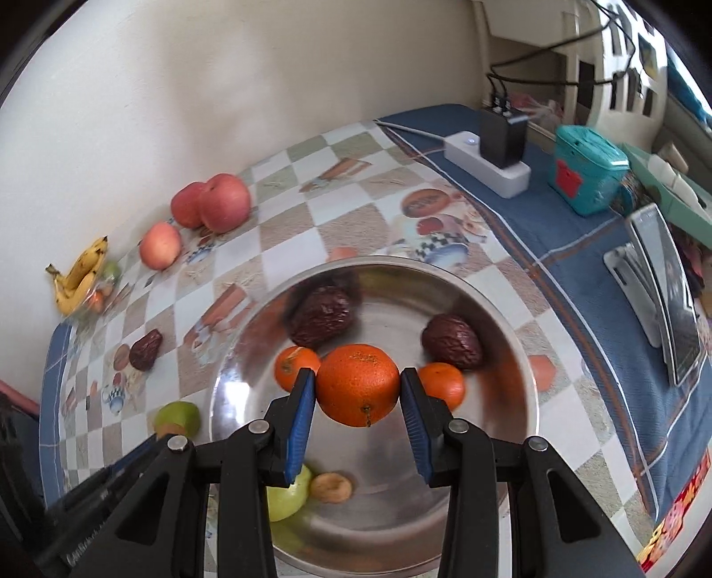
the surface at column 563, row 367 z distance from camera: 16.0 cm
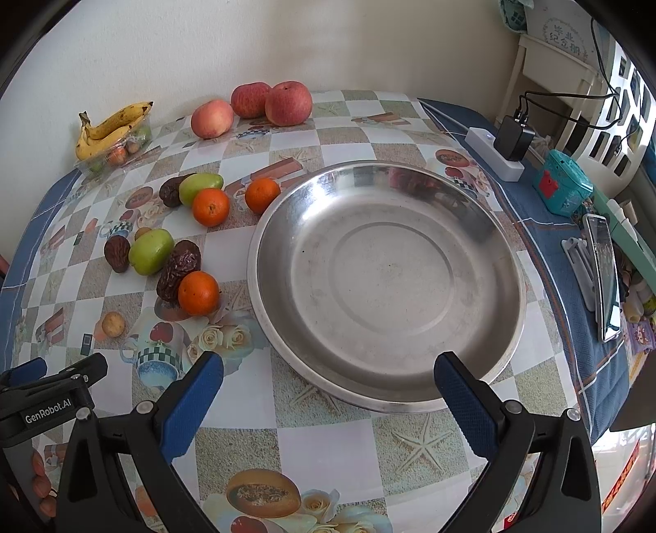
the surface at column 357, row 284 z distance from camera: 21.1 cm
